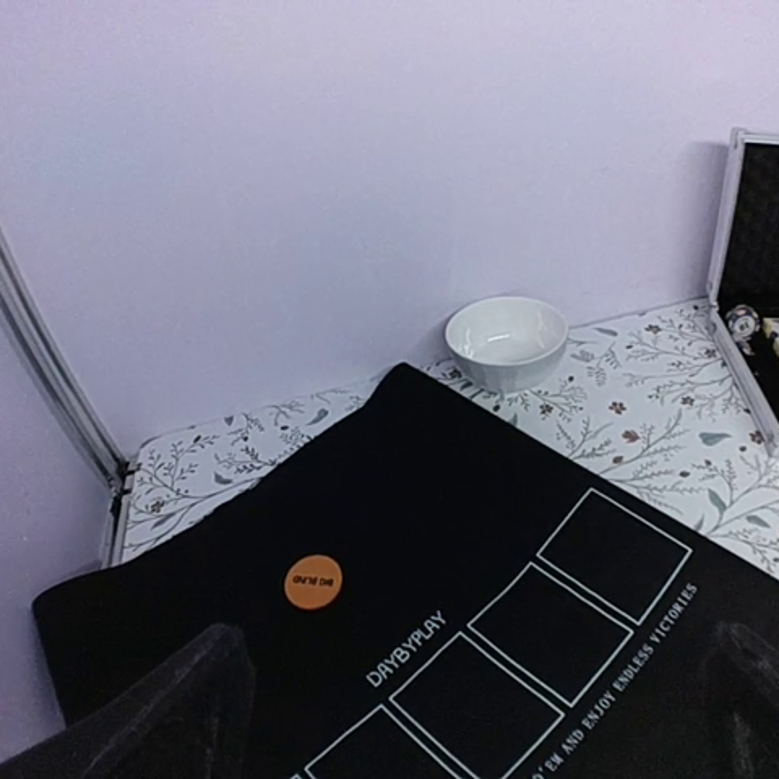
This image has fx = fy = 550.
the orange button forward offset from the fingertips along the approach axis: 9.3 inches.
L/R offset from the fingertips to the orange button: 5.0 inches left.
